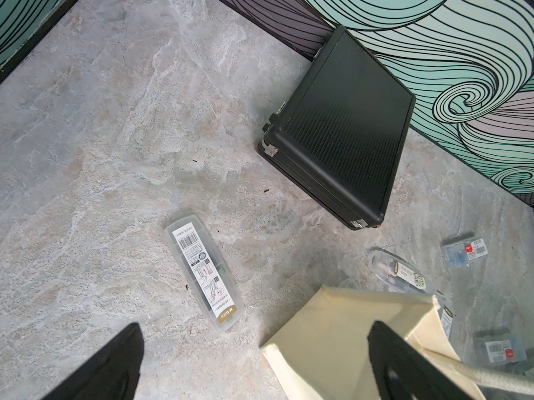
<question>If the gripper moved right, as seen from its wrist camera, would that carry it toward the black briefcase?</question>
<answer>yes</answer>
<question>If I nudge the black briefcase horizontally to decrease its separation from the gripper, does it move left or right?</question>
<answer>left</answer>
